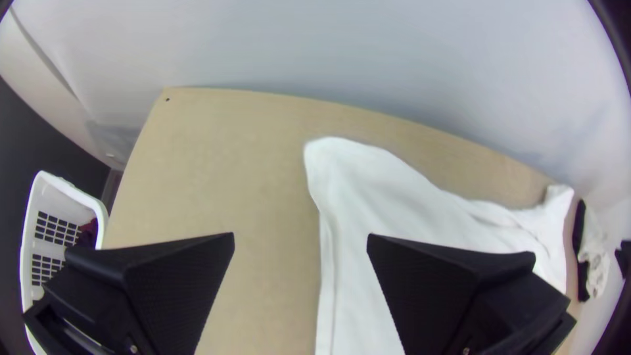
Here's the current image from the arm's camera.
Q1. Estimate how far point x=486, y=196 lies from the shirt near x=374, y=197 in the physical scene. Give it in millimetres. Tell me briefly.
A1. 196 mm

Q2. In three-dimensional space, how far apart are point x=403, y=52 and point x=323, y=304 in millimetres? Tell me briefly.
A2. 305 mm

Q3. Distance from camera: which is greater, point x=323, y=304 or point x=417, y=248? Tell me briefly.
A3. Point x=323, y=304 is more distant.

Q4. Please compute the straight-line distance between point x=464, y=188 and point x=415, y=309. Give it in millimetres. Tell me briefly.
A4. Just about 279 mm.

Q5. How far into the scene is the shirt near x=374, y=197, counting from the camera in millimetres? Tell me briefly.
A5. The shirt near x=374, y=197 sits about 257 mm away.

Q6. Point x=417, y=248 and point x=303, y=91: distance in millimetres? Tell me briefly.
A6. ~289 mm

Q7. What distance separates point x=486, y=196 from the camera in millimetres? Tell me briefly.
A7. Estimated at 257 mm.

